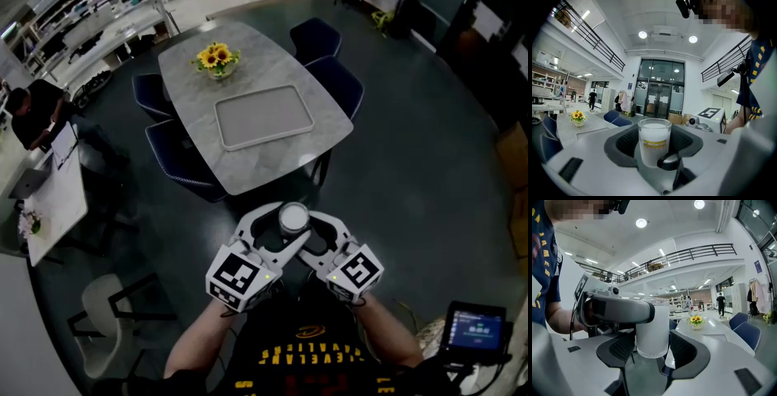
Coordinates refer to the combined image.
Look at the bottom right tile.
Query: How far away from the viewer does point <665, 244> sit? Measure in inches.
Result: 166 in
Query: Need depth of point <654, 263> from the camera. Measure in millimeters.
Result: 3670 mm
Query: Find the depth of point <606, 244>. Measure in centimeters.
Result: 327 cm
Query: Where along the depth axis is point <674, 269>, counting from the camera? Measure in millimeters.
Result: 2852 mm
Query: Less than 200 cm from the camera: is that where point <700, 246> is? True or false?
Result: false
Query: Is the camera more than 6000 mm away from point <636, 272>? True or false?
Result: false
